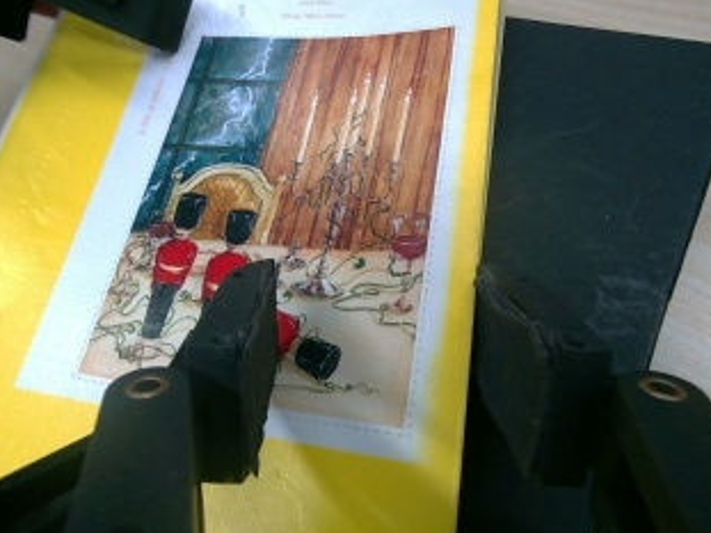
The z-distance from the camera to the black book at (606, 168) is 127 mm.
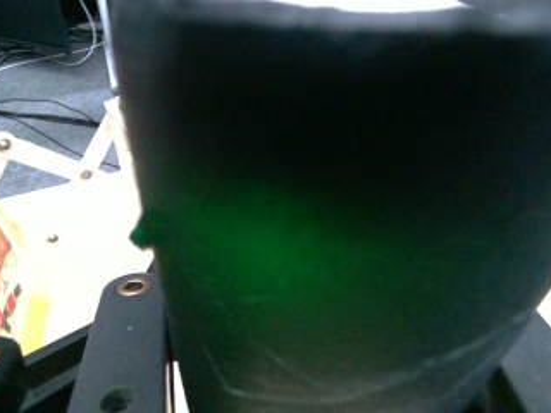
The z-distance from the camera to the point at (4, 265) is 223 mm.
